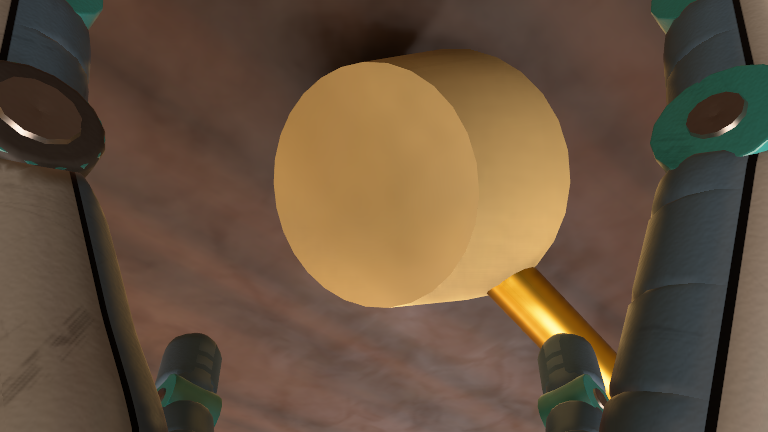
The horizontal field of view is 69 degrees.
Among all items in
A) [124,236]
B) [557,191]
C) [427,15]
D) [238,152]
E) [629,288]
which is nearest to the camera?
[557,191]

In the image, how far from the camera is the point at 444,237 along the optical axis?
14.7 centimetres

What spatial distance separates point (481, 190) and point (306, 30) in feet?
0.315

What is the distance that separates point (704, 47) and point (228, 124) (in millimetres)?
186

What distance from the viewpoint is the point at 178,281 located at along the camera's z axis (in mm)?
286

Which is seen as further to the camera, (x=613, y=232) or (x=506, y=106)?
(x=613, y=232)

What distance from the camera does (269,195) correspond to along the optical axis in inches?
9.81

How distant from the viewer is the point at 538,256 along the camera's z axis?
183 millimetres

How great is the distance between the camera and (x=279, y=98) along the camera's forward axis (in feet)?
0.708

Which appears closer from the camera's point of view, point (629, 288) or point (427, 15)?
point (427, 15)

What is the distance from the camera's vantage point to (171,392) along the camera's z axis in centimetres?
13.3

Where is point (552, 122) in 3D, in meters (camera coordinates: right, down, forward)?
(0.052, -0.029, 0.175)

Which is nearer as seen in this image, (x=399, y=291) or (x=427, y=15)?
(x=399, y=291)

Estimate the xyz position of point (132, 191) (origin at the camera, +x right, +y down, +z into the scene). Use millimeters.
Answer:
(-110, -11, 245)

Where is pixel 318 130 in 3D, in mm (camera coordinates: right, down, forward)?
(-19, -25, 162)

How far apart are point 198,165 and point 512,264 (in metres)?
0.139

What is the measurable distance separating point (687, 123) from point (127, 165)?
0.734 feet

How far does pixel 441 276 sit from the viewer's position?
0.150 meters

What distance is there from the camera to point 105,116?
0.219 metres

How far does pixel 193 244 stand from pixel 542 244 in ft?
0.550

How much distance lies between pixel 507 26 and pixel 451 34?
0.065 feet

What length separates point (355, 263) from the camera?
0.160m

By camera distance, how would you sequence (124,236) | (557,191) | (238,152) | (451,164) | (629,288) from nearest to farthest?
(451,164), (557,191), (238,152), (124,236), (629,288)
